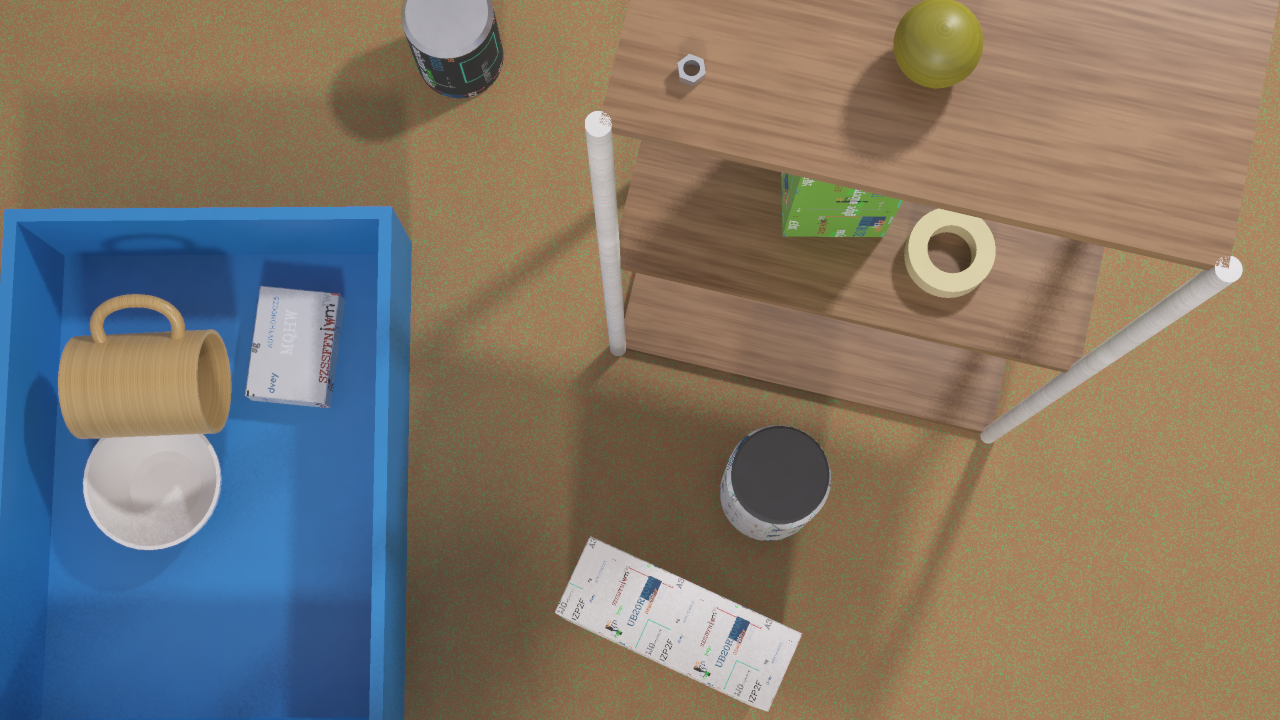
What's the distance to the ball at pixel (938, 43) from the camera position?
About 84 cm
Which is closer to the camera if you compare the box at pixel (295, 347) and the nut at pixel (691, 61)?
The nut
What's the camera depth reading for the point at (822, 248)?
About 118 cm
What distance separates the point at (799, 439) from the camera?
About 133 cm
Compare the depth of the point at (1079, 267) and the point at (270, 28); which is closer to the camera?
The point at (1079, 267)
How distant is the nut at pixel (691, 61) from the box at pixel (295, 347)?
About 67 cm
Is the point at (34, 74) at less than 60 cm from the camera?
No
